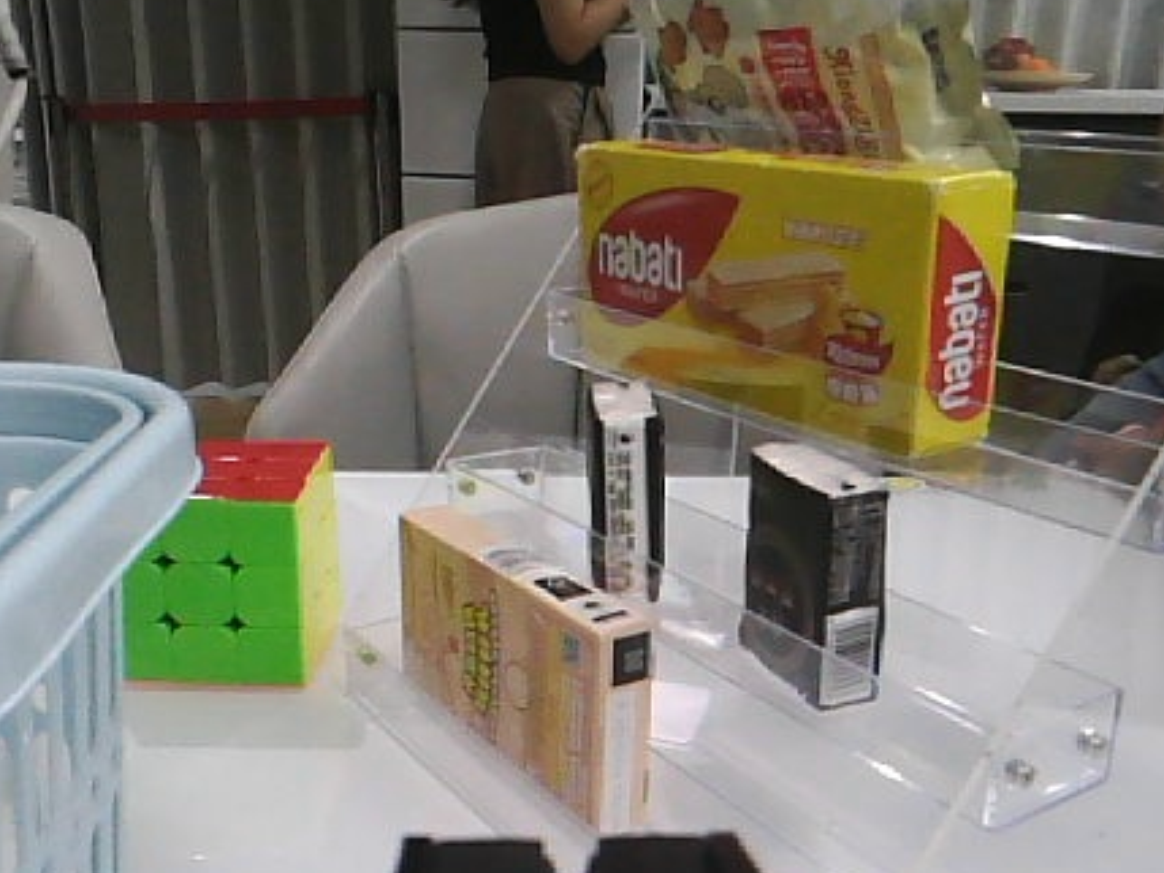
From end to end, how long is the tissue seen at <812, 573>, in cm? 7.8 cm
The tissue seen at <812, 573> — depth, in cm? 41.3 cm
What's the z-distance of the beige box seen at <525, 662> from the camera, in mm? 502 mm
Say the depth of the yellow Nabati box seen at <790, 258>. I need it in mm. 467 mm
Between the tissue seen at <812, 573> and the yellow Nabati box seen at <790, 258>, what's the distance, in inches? 4.8 in
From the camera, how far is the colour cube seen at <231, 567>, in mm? 579 mm
